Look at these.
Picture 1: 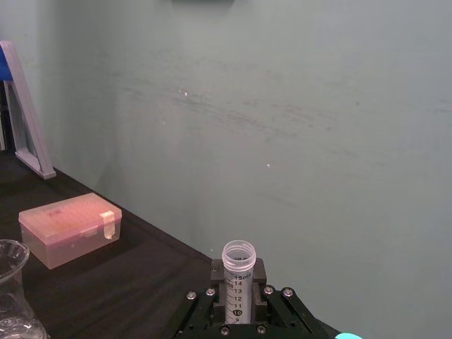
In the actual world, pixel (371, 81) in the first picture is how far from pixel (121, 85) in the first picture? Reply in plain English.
The distance is about 78.6 cm.
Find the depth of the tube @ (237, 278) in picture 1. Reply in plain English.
It's 14.2 cm away.
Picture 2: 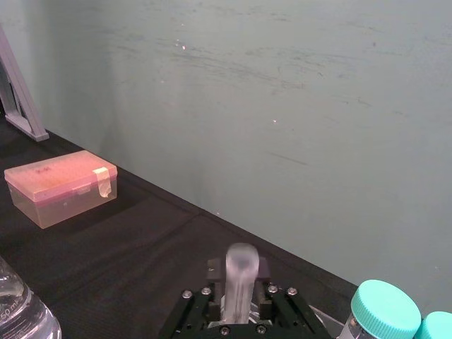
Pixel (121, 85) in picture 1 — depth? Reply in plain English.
97.4 cm from the camera.
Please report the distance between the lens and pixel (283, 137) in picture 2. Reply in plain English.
Pixel (283, 137) in picture 2 sits about 70.3 cm away.
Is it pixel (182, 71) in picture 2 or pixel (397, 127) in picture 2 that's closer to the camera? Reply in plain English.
Going with pixel (397, 127) in picture 2.
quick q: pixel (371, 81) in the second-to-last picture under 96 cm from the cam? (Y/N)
Y
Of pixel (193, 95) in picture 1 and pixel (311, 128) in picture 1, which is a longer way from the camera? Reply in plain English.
Pixel (193, 95) in picture 1, it's more distant.
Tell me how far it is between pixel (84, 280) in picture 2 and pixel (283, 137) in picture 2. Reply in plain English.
54.3 cm or so.
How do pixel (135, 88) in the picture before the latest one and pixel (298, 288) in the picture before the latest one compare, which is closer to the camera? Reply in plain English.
Pixel (298, 288) in the picture before the latest one is closer to the camera.
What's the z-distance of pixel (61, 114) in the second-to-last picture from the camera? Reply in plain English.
Looks like 122.6 cm.
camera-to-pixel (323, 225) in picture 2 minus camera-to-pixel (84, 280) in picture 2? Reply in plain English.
Roughly 43.3 cm farther from the camera.
